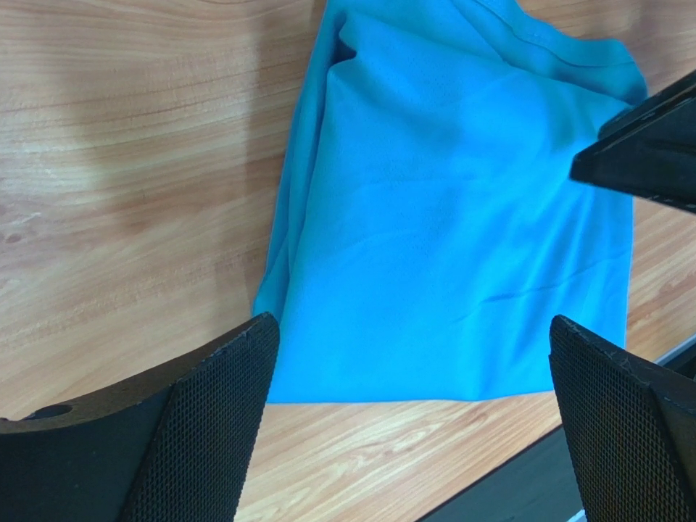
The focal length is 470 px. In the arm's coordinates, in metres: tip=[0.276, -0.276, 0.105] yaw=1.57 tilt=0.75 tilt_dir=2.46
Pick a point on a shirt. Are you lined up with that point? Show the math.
Shirt: at (456, 217)
Spot straight below the gripper: (324, 257)
Gap right in the image ≈ 0.072 m
Gap up in the image ≈ 0.012 m
Image right, in the arm's axes = (cos(yaw), sin(yaw)) = (cos(1.57), sin(1.57)) = (0.001, 1.000)
Image up, in the arm's axes = (-sin(yaw), cos(yaw)) = (-1.000, 0.001)
Move = gap right * image right + gap up * image up = 0.072 * (0.001, 1.000) + 0.012 * (-1.000, 0.001) = (-0.012, 0.072) m
Target = tip + move = (0.276, -0.276) + (-0.012, 0.072) = (0.264, -0.204) m
Distance to move = sqrt((-0.012)^2 + 0.072^2) = 0.073 m
Lined up (within 0.02 m)? 0.073 >= 0.02, so no
